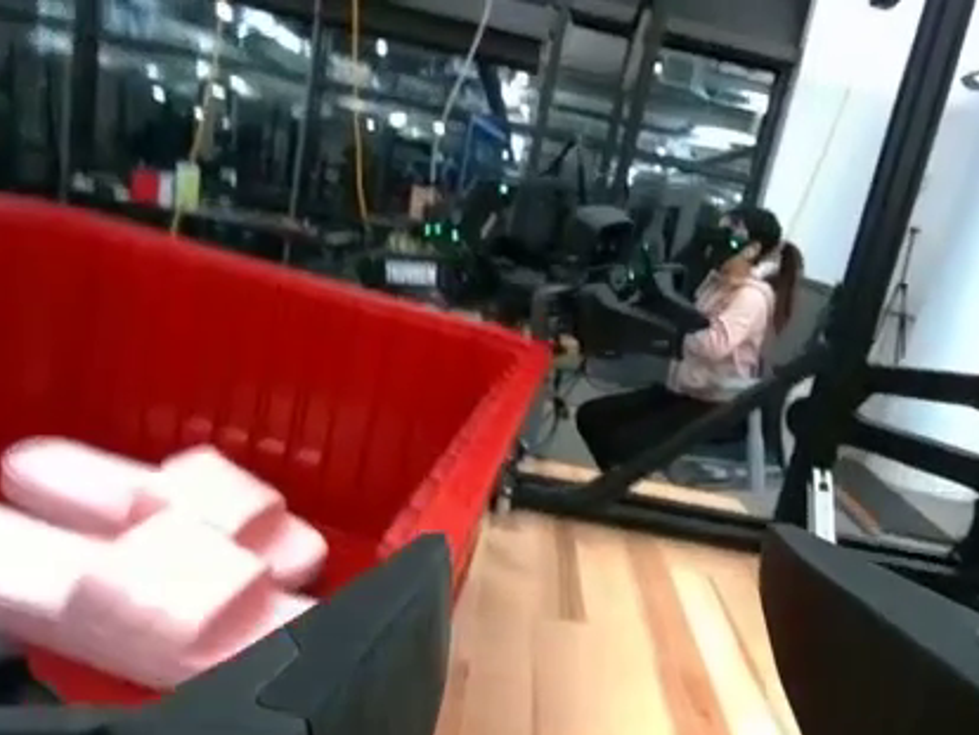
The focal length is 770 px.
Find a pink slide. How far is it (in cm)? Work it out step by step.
Location: (83, 488)
Endpoints: (7, 452), (322, 538)
Span in pixels = sqrt((322 - 7)^2 + (538 - 452)^2) = 327 px
Physical span ≈ 24.3 cm
Depth = focal length * physical span / span in pixels = 770 * 24.3 / 327 = 57.2 cm
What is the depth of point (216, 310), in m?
0.631
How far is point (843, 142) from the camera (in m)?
4.684
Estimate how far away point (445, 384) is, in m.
0.641
